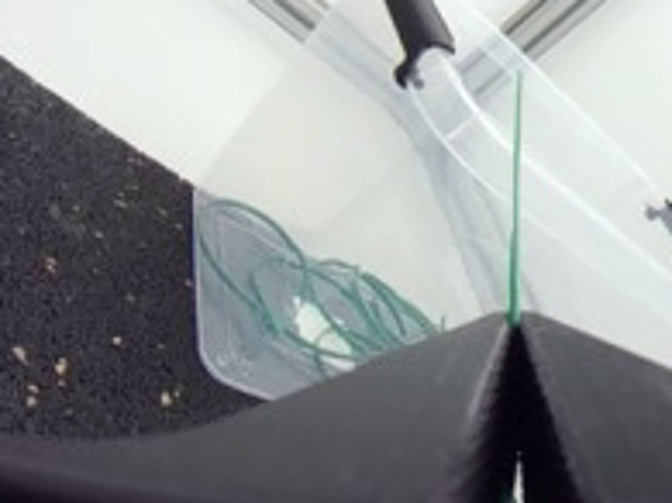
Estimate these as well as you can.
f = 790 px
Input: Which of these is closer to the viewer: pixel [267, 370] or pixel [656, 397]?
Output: pixel [656, 397]
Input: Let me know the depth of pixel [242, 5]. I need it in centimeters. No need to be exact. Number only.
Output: 72
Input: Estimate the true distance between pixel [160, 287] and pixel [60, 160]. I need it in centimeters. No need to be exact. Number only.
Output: 8
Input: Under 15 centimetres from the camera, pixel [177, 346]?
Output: no
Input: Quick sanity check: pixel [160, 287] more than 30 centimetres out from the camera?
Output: yes
